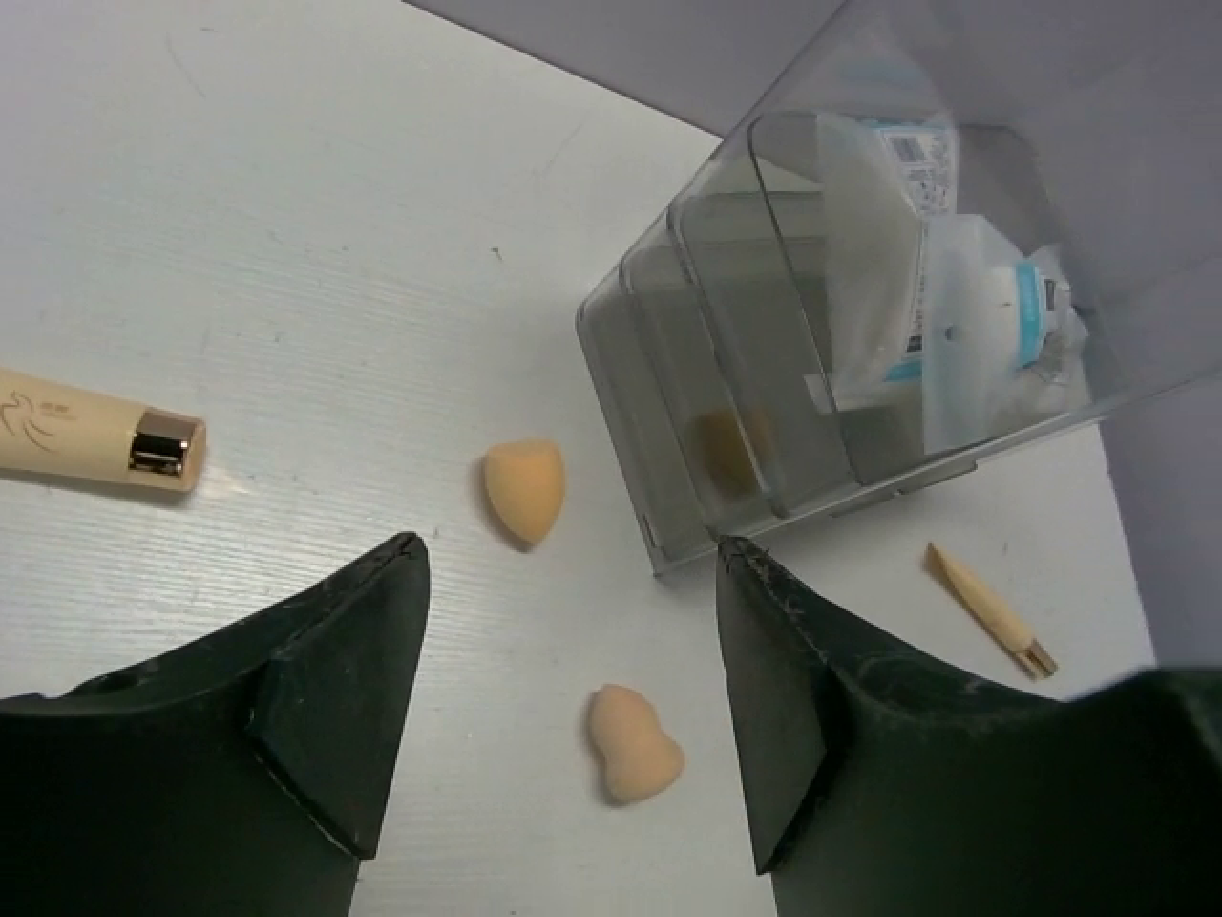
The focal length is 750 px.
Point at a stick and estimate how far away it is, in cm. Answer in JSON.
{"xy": [991, 612], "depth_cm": 52.5}
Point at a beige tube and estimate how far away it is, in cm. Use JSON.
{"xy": [86, 436], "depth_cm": 29.6}
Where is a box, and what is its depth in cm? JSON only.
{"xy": [860, 325], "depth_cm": 35.9}
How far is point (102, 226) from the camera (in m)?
0.353
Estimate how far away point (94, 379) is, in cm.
33.2
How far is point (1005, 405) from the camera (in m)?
0.360
